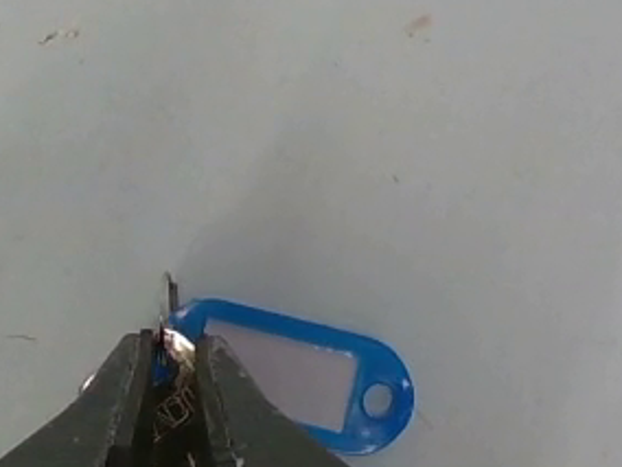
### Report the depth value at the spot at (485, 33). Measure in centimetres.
approximately 19 centimetres

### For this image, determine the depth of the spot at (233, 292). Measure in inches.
approximately 6 inches

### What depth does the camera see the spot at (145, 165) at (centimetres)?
approximately 17 centimetres

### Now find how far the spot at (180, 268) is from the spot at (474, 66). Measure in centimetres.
approximately 7 centimetres

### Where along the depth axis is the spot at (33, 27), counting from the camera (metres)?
approximately 0.17 metres

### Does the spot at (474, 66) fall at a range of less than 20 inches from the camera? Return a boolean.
true

